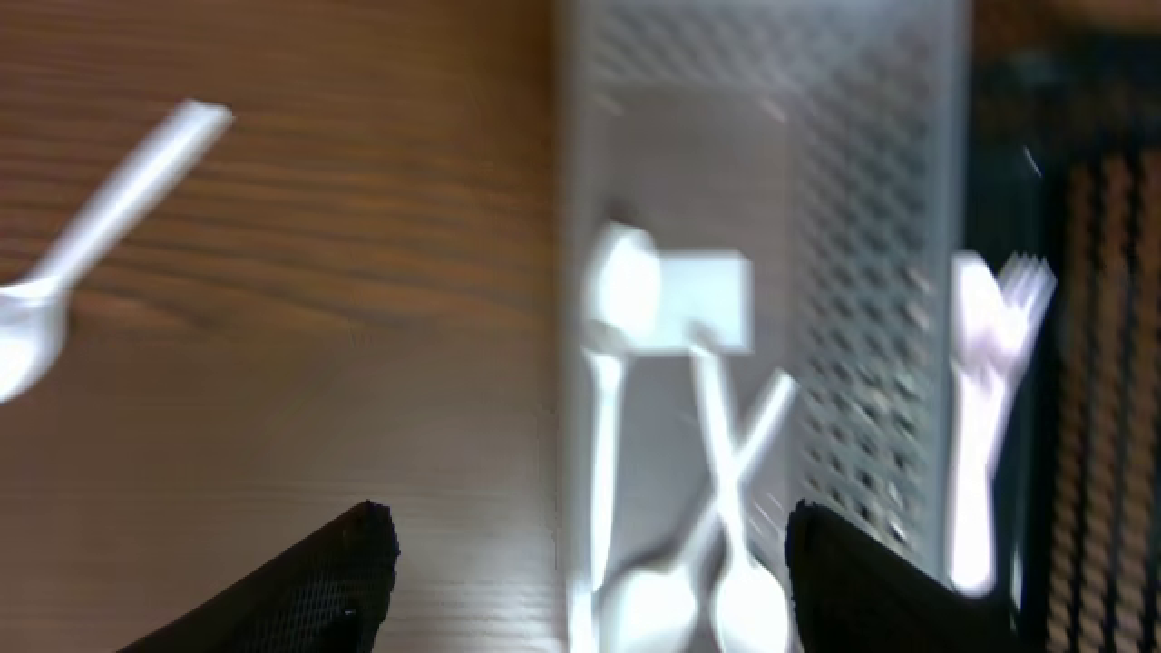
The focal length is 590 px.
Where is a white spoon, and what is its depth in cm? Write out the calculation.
Position in the image: (623, 280)
Opposite edges: (612, 529), (624, 224)
Size in the image = √((624 - 612)² + (529 - 224)²) = 305 px
True size ≈ 14.4 cm
Depth = focal length × true size / size in the image = 590 × 14.4 / 305 = 27.9 cm
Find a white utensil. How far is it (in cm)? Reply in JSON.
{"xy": [650, 597], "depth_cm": 28.0}
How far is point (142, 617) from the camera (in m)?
0.261
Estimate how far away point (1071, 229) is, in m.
0.271
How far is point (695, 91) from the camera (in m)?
0.270
